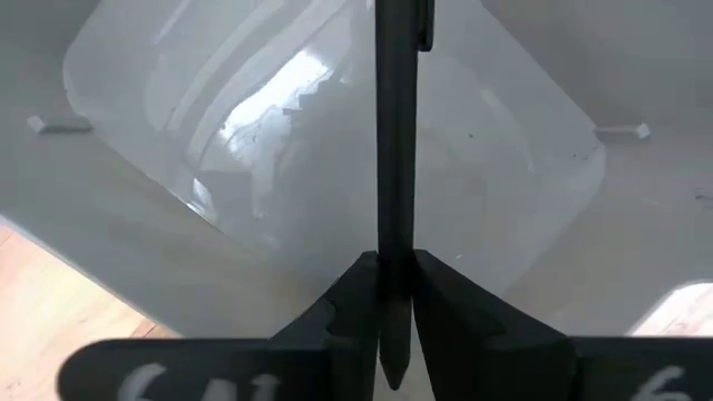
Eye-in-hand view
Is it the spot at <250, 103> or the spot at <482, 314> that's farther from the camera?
the spot at <250, 103>
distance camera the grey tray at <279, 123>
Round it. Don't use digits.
five inches
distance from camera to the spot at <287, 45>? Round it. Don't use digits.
five inches
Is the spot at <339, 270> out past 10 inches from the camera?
no
